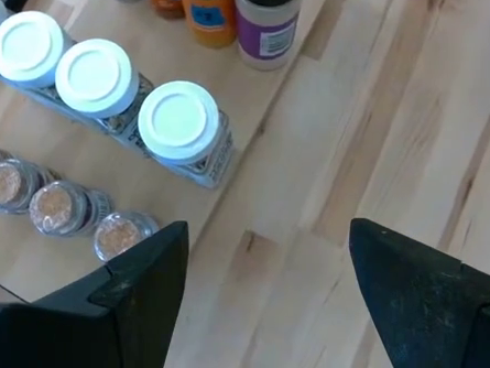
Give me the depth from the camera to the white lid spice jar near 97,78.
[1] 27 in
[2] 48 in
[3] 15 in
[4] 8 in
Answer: 4
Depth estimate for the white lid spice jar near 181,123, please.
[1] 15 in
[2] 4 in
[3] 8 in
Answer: 3
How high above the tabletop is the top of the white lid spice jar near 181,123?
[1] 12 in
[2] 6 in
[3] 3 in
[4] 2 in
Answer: 2
